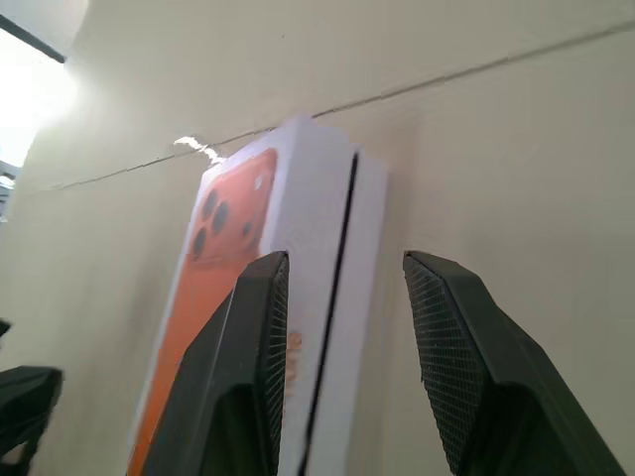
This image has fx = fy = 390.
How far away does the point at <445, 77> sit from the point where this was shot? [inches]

Estimated at 6.9 inches.

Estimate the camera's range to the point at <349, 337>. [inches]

About 6.1 inches.

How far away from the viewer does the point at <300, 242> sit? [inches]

Around 5.9 inches.

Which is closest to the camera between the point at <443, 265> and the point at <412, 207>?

The point at <443, 265>, I think.

